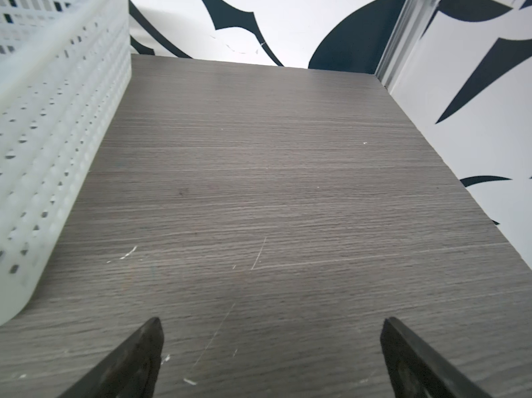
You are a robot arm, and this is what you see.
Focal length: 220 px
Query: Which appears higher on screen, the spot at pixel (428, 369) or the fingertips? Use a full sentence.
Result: The fingertips are higher in the 2D image.
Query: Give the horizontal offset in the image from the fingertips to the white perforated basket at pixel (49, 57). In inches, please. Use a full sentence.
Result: The lateral shift required before the jaws line up with the white perforated basket at pixel (49, 57) is 5.1 in left.
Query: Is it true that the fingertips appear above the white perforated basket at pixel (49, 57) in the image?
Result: No.
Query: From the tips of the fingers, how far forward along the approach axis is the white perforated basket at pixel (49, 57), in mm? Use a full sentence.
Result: The forward offset of the white perforated basket at pixel (49, 57) from the gripper's fingertips along the gripper's pointing direction is 90 mm.
